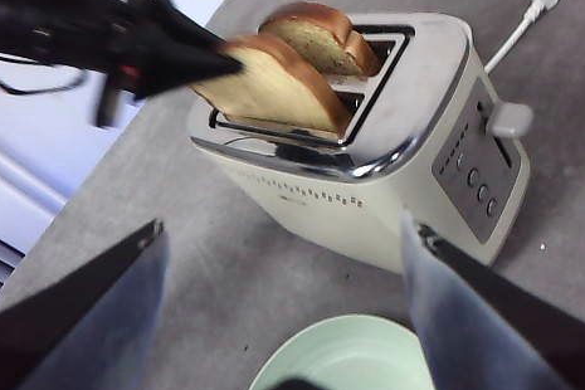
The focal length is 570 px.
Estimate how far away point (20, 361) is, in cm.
7.0
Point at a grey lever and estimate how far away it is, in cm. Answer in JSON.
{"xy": [510, 120], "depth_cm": 39.9}
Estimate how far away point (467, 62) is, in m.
0.393
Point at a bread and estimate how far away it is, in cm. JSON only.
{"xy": [320, 32], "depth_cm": 44.4}
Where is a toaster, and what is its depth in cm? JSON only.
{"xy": [429, 145], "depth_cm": 37.3}
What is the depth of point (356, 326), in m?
0.491
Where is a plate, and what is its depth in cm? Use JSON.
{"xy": [365, 359], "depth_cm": 47.6}
